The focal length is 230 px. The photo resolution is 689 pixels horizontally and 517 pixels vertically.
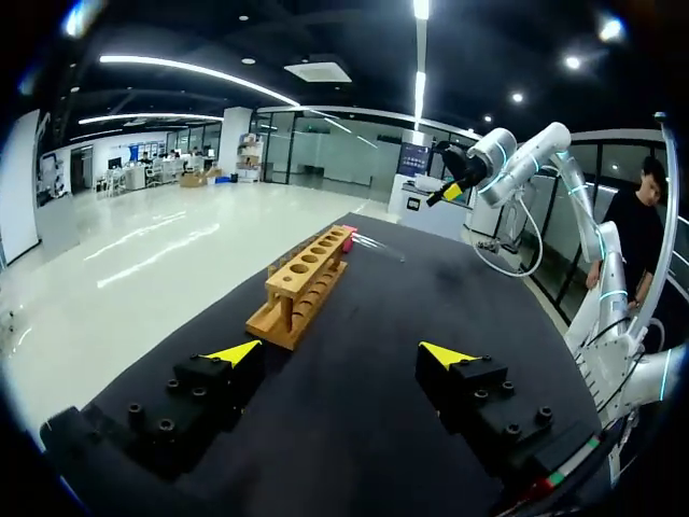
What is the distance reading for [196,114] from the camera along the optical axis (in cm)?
427.1

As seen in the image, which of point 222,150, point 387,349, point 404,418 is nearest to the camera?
point 404,418

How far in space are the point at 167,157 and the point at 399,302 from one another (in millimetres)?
7077

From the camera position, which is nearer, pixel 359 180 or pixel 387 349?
pixel 387 349

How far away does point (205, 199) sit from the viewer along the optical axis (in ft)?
12.871

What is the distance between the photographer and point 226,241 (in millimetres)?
2430

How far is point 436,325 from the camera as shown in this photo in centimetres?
33.9

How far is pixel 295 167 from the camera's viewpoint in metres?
5.988

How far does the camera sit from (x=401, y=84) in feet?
10.612

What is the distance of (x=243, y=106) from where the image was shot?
481.4 centimetres

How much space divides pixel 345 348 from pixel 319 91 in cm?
556.2

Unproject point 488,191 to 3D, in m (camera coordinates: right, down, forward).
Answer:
(0.392, -0.203, 0.533)

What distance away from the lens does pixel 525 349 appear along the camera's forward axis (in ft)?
0.948

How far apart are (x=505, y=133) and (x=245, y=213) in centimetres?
372.5

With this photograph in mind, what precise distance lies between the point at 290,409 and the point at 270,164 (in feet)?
22.792

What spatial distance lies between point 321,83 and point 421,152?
273.9 centimetres

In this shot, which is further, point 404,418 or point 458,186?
point 458,186

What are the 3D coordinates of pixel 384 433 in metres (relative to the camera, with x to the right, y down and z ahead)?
(0.033, 0.160, 0.167)

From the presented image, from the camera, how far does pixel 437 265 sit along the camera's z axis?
1.933ft

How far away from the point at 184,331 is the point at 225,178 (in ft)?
21.577

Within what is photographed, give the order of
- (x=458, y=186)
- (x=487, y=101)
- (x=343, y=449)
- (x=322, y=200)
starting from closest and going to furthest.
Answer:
1. (x=343, y=449)
2. (x=458, y=186)
3. (x=487, y=101)
4. (x=322, y=200)

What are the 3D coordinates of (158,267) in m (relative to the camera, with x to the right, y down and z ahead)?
(-1.872, 0.047, 1.641)

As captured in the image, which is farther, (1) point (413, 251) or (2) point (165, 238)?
(2) point (165, 238)
